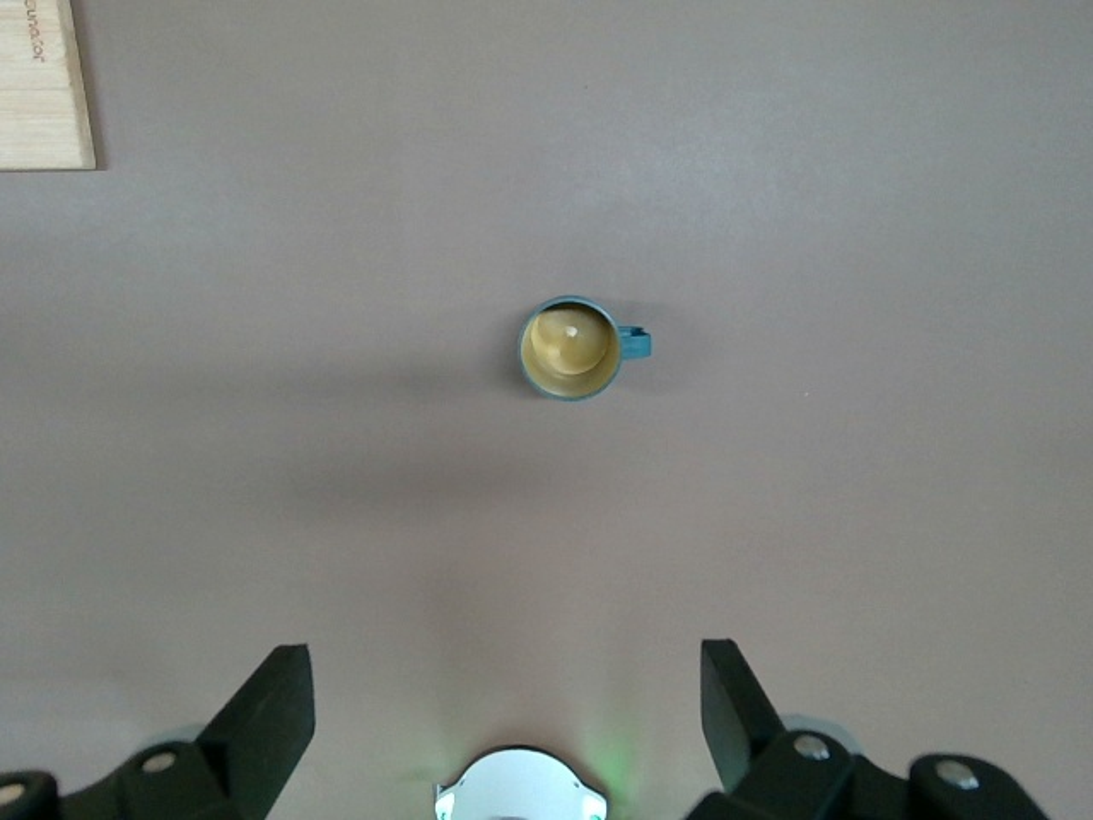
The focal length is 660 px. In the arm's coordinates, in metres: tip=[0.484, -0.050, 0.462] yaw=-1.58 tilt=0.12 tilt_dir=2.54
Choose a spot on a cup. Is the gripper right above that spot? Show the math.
Cup: pixel (574, 349)
Going straight down, the gripper lands at: (566, 375)
Error right in the picture ≈ 0.008 m
Error up in the picture ≈ 0.022 m
Picture right, in the arm's axes = (cos(yaw), sin(yaw)) = (cos(-1.58), sin(-1.58)) = (-0.009, -1.000)
Picture up, in the arm's axes = (-sin(yaw), cos(yaw)) = (1.000, -0.009)
Move = error right × picture right + error up × picture up = 0.008 × (-0.009, -1.000) + 0.022 × (1.000, -0.009) = (0.022, -0.008) m
New position = tip + move = (0.484, -0.050) + (0.022, -0.008) = (0.506, -0.058) m
Length of the move = √(0.022² + (-0.008)²) = 0.023 m
Lined up (within 0.02 m)? 0.023 ≥ 0.02, so no
